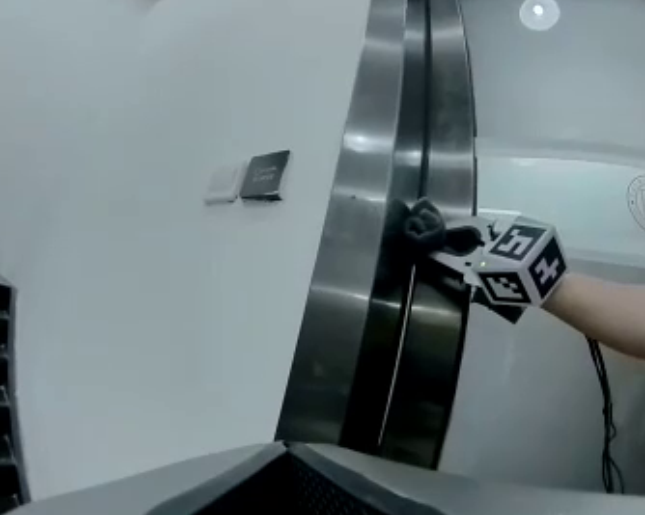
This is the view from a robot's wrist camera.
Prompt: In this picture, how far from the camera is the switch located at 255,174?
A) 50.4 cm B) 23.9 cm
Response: A

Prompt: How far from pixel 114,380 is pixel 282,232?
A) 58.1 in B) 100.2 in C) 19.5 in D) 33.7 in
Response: C

